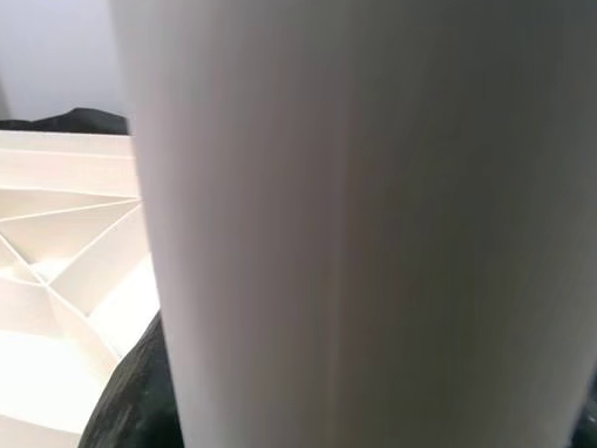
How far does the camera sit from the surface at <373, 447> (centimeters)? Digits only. 5.6
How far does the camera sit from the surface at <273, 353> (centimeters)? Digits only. 5.2
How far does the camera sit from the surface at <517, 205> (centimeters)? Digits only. 4.5
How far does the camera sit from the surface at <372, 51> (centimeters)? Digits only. 3.9
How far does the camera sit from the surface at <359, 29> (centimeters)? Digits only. 3.8
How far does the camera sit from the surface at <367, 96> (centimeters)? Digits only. 4.0
